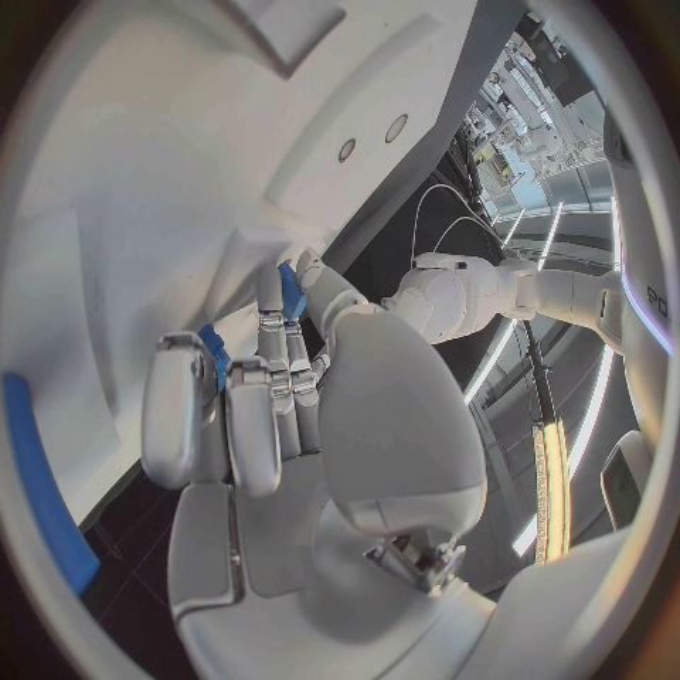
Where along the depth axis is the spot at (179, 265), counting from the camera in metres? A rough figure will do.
about 0.06 meters

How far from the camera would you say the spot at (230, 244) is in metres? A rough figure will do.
about 0.08 meters

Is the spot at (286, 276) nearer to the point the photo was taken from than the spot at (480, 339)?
yes

